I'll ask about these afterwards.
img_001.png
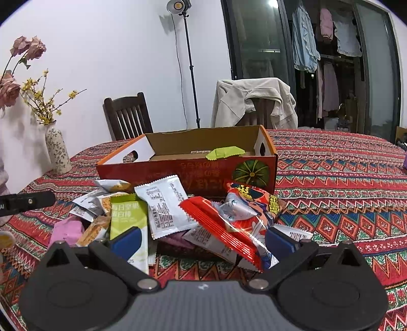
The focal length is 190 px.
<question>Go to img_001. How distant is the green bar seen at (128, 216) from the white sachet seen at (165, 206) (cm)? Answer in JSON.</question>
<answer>{"estimate_cm": 4.7}</answer>
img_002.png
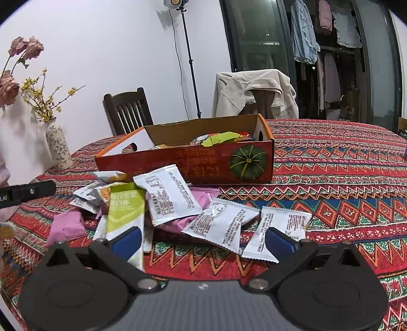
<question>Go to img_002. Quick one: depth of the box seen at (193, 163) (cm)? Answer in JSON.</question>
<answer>{"estimate_cm": 29.4}</answer>
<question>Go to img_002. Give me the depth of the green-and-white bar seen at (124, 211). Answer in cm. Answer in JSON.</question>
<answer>{"estimate_cm": 20.6}</answer>
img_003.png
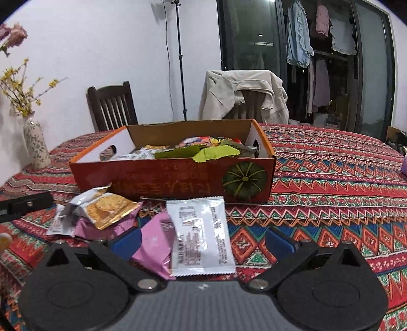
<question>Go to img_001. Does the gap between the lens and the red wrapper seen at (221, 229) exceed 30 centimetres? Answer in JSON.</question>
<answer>{"estimate": false}</answer>
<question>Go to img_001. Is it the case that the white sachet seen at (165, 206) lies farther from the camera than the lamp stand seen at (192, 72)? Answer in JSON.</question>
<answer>{"estimate": false}</answer>
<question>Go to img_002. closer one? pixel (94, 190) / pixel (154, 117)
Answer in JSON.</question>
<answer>{"estimate": "pixel (94, 190)"}</answer>
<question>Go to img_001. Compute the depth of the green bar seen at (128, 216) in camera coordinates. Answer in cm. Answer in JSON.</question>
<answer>{"estimate_cm": 21.3}</answer>
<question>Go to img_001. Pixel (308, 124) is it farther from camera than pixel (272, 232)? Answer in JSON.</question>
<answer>{"estimate": true}</answer>
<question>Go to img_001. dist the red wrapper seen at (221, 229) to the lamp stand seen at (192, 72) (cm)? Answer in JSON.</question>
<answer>{"estimate_cm": 190.3}</answer>
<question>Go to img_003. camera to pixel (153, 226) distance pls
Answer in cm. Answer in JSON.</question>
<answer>{"estimate_cm": 20.4}</answer>
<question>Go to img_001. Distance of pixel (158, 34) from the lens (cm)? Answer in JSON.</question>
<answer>{"estimate_cm": 131.4}</answer>
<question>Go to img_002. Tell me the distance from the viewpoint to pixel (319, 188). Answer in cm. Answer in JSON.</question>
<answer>{"estimate_cm": 25.4}</answer>
